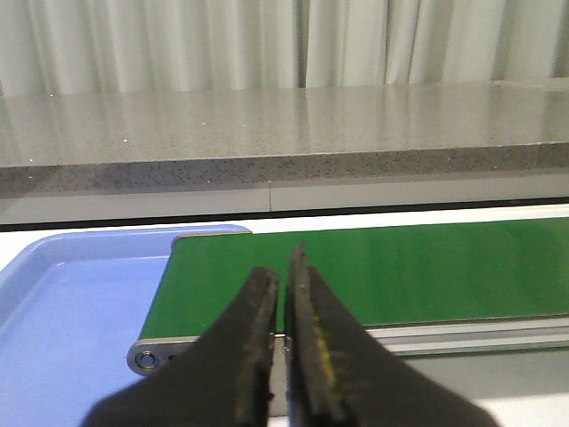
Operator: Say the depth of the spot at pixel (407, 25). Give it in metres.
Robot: Its depth is about 1.106 m.
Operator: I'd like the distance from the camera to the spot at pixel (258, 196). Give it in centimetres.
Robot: Around 62.6 cm.
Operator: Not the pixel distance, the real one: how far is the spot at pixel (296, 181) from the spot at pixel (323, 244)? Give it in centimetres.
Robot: It comes to 20.7 cm.
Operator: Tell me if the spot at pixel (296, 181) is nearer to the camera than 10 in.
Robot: No
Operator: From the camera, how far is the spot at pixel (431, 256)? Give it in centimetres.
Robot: Estimated at 39.3 cm.
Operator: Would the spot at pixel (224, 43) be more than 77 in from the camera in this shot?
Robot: No
